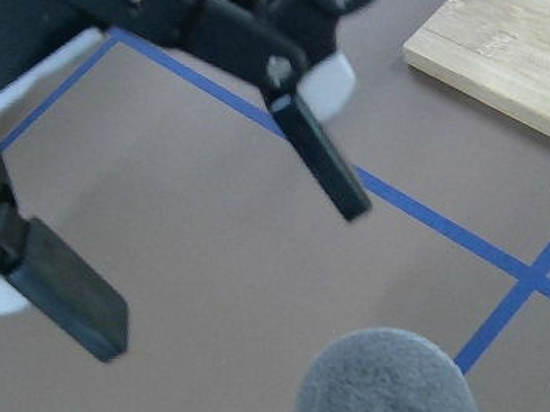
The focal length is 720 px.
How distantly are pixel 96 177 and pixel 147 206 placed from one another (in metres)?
0.058

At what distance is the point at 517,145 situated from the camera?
1.467 ft

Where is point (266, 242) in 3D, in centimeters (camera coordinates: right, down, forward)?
(-0.6, 2.4, 46.5)

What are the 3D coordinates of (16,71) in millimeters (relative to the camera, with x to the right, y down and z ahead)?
(-46, -24, 129)

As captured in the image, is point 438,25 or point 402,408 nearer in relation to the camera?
point 402,408

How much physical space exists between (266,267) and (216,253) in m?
0.038

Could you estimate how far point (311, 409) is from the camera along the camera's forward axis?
0.577 feet

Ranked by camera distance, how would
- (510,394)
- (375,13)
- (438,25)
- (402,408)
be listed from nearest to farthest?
1. (402,408)
2. (510,394)
3. (438,25)
4. (375,13)

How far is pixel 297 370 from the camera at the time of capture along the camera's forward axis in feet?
1.348

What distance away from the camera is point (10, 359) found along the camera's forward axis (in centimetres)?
47.7

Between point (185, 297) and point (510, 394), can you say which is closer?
point (510, 394)

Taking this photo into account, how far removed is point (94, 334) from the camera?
0.515 feet

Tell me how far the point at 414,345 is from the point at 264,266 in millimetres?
274

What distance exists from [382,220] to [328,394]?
0.279 m

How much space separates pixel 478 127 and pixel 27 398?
0.337m

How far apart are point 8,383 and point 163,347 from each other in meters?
0.111

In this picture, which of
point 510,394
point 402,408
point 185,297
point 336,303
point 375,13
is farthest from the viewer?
point 375,13

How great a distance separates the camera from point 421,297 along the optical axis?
1.353 ft

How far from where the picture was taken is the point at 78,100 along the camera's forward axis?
0.595 meters

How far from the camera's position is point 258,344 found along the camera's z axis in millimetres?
428

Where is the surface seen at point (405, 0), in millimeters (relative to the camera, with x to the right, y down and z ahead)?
(96, -150, 541)

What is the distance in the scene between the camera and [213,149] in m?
0.522

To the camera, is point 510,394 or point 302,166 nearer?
point 510,394
